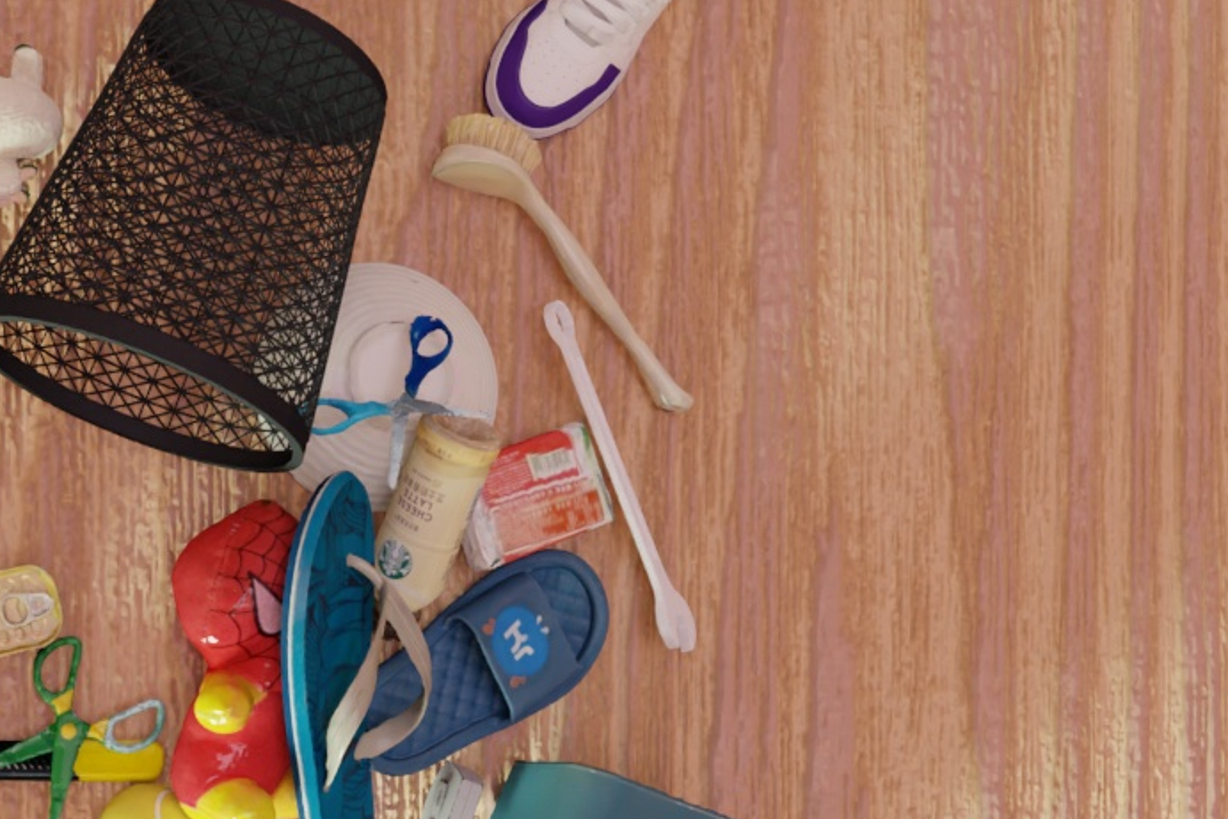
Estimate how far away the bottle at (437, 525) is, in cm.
109.6
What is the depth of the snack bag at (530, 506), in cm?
114.7
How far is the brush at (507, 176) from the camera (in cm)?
116.8
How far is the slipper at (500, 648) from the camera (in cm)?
113.7
